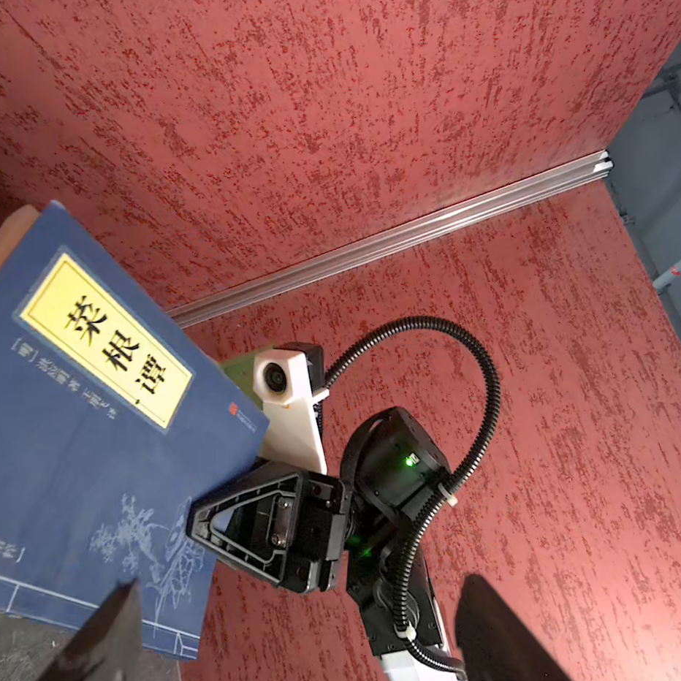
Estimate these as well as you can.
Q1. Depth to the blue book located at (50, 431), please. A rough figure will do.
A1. 8in

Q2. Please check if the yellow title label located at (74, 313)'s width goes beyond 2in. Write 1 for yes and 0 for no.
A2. 0

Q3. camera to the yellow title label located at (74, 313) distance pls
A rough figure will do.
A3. 8in

